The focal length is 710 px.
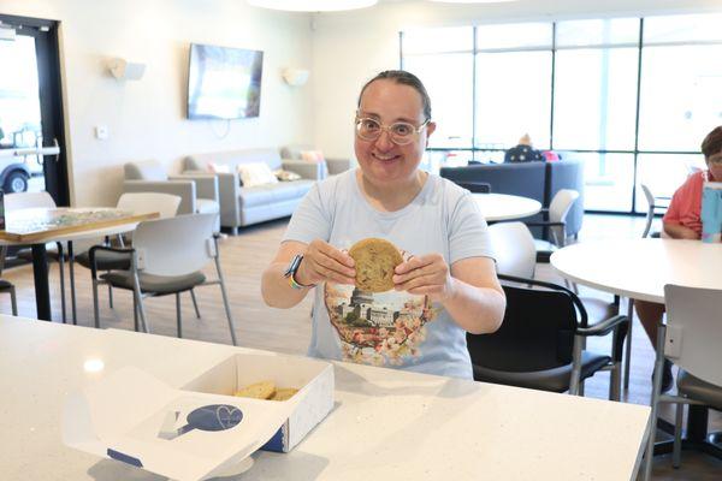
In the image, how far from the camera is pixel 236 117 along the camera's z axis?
9406mm

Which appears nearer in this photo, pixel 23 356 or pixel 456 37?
pixel 23 356

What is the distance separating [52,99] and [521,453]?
6866 millimetres

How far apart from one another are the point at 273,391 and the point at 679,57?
9.53m

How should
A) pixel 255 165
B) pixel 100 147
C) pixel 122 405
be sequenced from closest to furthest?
pixel 122 405 < pixel 100 147 < pixel 255 165

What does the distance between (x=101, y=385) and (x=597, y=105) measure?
9.75 m

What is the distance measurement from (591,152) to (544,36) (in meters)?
1.74

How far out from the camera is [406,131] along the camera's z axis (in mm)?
1607

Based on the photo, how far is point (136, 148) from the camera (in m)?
7.84

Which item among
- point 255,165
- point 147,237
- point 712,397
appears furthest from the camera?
point 255,165

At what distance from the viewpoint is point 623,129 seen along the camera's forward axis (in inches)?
383

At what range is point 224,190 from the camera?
26.8ft

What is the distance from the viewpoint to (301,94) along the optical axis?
36.1 ft

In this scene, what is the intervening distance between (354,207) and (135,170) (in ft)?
20.6

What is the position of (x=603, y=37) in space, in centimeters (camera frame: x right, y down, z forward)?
(328, -274, 962)

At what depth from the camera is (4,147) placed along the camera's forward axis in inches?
255

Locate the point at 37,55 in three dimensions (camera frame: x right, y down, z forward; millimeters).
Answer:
(-3068, -1754, 6754)

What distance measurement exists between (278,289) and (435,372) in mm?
398

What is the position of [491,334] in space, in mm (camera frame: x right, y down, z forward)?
(455, 329, 2480)

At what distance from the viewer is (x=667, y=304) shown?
7.22 feet

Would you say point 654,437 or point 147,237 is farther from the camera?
point 147,237

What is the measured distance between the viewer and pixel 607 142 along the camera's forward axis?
983cm

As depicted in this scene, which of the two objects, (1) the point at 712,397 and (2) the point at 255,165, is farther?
(2) the point at 255,165
